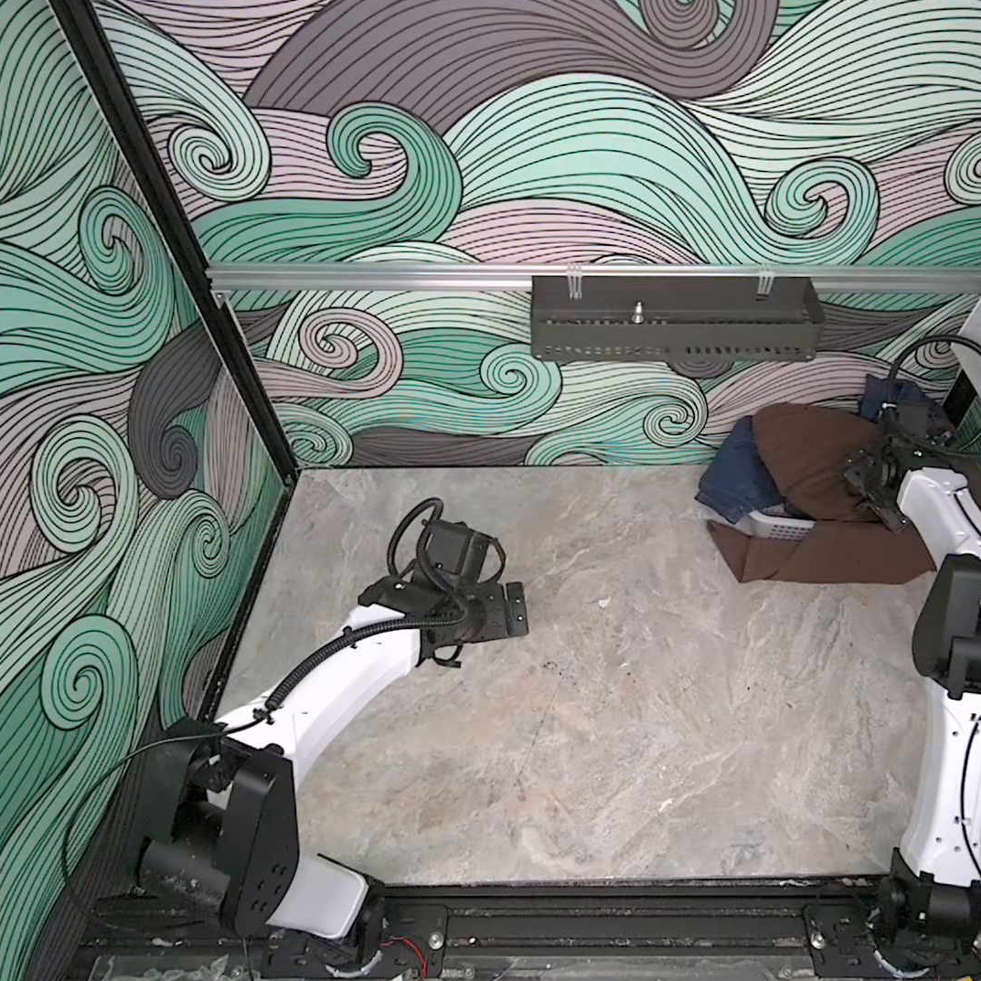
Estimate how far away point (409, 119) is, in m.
0.834
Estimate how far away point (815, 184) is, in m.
0.904
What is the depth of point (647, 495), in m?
1.214
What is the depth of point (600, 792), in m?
0.865
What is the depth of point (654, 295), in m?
0.982
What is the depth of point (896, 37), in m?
0.785
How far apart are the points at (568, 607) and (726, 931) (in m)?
0.481
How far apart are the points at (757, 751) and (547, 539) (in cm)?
47.7
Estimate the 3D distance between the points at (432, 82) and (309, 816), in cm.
92.5
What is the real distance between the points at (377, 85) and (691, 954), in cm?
109.0
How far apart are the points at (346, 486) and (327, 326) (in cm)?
29.3
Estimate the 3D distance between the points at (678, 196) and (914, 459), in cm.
47.4
